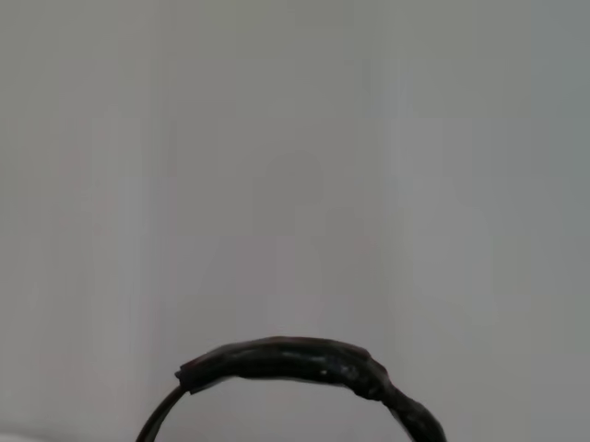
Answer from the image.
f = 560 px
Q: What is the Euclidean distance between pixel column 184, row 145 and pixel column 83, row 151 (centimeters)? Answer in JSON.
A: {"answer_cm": 12.6}
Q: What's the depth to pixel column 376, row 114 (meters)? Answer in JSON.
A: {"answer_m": 0.448}
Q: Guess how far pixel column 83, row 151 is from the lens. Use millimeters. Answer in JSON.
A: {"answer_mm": 582}
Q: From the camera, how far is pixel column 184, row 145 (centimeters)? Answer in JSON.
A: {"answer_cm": 53.1}
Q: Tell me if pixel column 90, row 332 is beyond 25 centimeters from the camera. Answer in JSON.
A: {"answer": true}
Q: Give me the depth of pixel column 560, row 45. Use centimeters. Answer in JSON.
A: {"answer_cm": 38.7}
